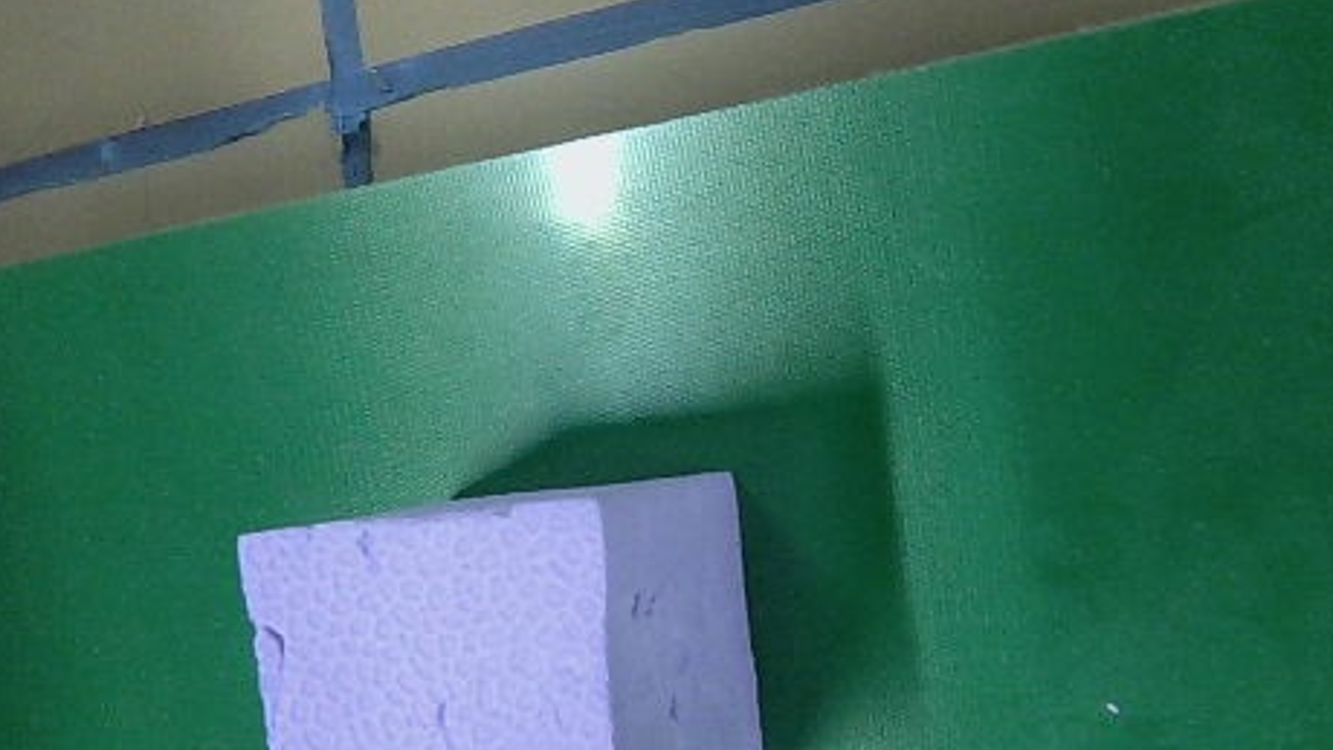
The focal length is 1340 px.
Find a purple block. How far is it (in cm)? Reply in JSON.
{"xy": [508, 684], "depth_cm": 18.0}
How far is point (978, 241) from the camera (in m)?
0.217
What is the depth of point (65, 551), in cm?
29.1
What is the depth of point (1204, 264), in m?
0.206
